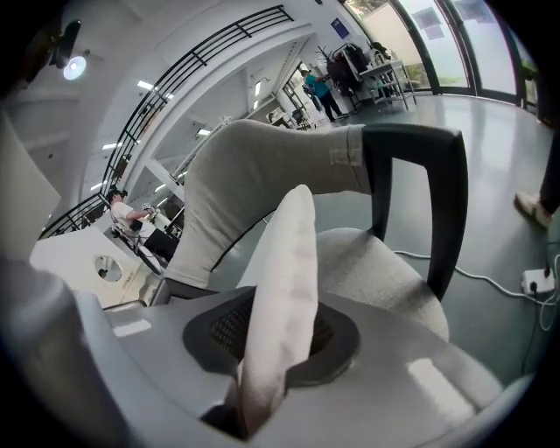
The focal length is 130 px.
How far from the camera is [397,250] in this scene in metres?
0.490

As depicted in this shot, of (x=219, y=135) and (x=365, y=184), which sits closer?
(x=365, y=184)

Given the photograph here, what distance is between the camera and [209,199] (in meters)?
0.341

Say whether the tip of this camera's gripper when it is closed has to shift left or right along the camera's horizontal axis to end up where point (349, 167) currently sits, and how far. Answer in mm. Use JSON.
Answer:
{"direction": "right", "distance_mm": 111}

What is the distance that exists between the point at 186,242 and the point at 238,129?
31.1cm

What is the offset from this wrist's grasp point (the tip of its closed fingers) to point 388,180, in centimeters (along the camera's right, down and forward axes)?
(15.6, -10.6, 3.7)

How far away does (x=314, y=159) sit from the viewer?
0.700 feet

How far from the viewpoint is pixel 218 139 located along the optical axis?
293 millimetres

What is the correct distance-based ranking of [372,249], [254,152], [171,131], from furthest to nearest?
1. [171,131]
2. [254,152]
3. [372,249]

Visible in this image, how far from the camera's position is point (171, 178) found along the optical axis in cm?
278.3

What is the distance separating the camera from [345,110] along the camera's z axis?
2.732 metres

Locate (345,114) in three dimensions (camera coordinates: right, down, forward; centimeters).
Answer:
(186.4, -295.3, 285.4)

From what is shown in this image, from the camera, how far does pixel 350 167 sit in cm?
17.1

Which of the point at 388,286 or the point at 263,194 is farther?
the point at 263,194

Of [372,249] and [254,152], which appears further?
[254,152]

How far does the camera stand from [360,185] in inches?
7.41

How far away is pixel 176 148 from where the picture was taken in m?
3.532

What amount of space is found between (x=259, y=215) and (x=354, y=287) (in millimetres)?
284

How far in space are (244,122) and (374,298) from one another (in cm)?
41.8

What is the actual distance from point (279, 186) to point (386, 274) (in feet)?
0.896

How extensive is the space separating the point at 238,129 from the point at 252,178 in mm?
125

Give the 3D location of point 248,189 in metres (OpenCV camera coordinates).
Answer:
(-0.076, -0.081, 0.335)

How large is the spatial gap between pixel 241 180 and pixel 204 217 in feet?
0.475

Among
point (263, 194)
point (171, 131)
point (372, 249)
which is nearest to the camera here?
point (372, 249)

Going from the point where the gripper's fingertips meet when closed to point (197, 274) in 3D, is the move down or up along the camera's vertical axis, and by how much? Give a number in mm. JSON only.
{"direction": "down", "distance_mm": 89}

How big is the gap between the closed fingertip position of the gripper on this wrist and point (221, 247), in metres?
0.300

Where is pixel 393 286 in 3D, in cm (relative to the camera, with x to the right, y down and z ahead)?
(16.7, 9.6, 14.3)
